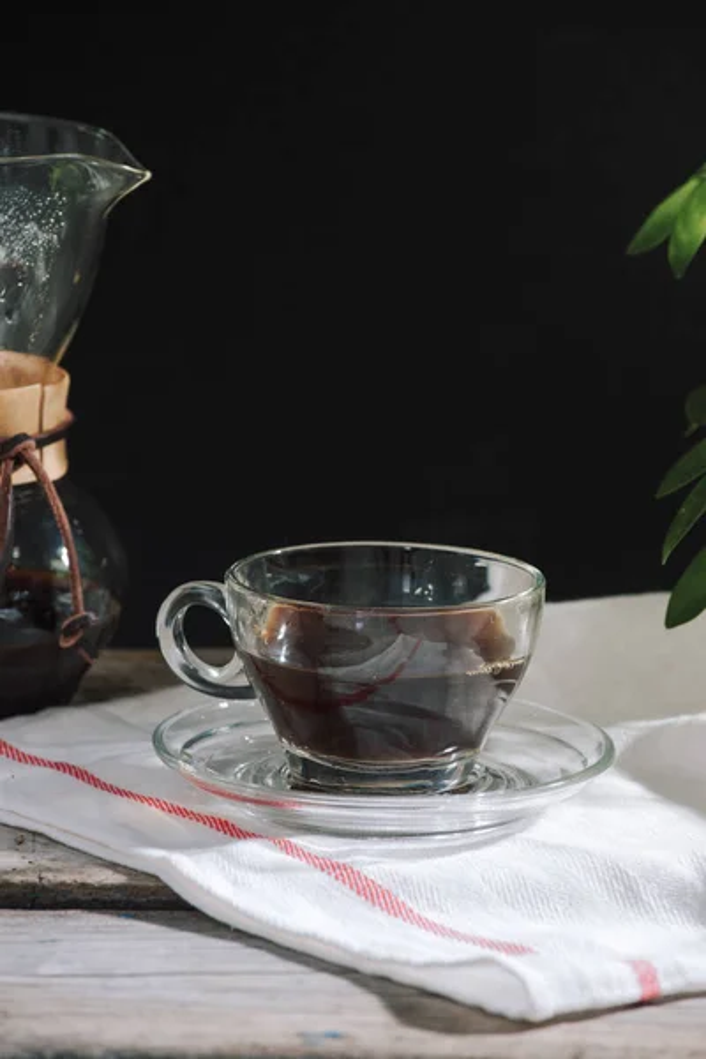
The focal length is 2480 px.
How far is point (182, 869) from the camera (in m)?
0.681
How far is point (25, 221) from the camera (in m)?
0.808
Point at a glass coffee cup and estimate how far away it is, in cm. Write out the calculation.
Position in the image: (369, 655)
Edges: (161, 645), (528, 662)
Apparent size = √((528 - 161)² + (662 - 645)²) = 367 px
Real size ≈ 10.9 cm
Distance = focal length · real size / apparent size = 2480 · 10.9 / 367 = 73.7 cm
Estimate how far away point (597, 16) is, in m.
1.031
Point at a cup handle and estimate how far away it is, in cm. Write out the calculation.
Position in the image: (180, 645)
Edges: (177, 588), (219, 698)
Apparent size = √((219 - 177)² + (698 - 588)²) = 118 px
Real size ≈ 3.7 cm
Distance = focal length · real size / apparent size = 2480 · 3.7 / 118 = 77.8 cm
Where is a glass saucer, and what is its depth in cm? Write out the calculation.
Position in the image: (479, 809)
Edges: (165, 763), (599, 773)
Apparent size = √((599 - 165)² + (773 - 763)²) = 434 px
Real size ≈ 13.1 cm
Distance = focal length · real size / apparent size = 2480 · 13.1 / 434 = 74.9 cm
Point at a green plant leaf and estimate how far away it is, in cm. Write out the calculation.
Position in the image: (662, 219)
Edges: (634, 253), (696, 177)
Apparent size = √((696 - 634)² + (253 - 177)²) = 98 px
Real size ≈ 3.1 cm
Distance = focal length · real size / apparent size = 2480 · 3.1 / 98 = 78.4 cm
